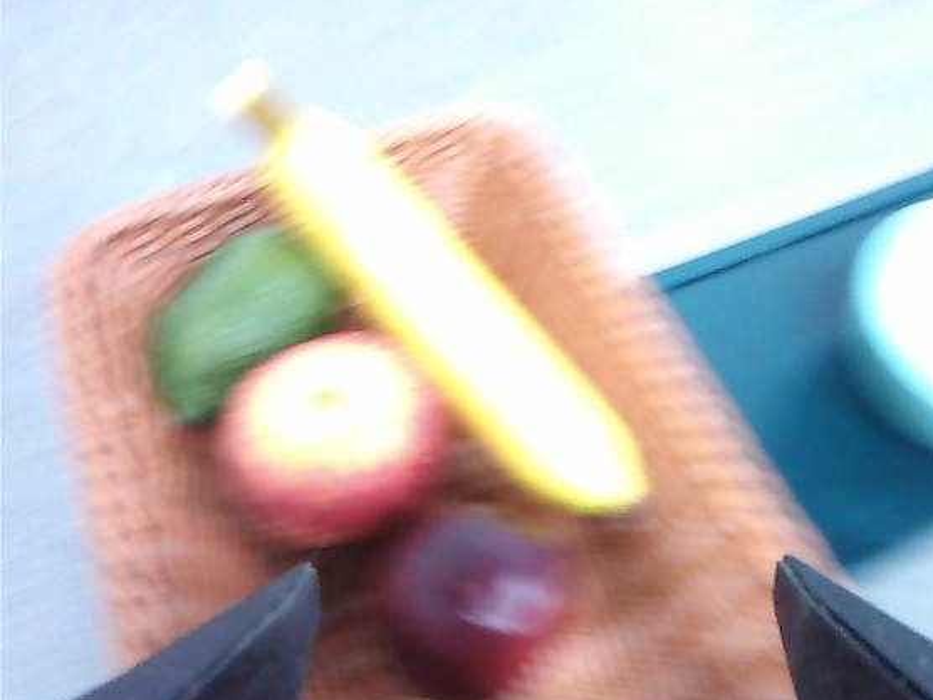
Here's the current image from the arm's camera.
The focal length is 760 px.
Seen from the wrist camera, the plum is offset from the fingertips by 2.2 cm to the left.
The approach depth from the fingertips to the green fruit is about 16.2 cm.
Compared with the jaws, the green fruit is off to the left.
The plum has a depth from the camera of 22.1 cm.
